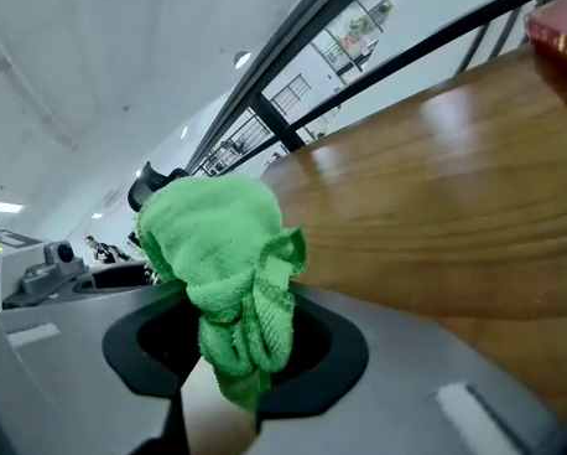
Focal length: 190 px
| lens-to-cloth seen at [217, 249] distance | 0.08 metres |
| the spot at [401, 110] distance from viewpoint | 0.27 metres |
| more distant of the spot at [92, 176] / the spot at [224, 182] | the spot at [92, 176] |
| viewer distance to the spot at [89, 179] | 2.57 metres |
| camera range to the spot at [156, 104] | 2.90 metres |
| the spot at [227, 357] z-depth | 0.09 metres |
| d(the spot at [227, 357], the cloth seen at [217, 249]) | 0.06 metres |
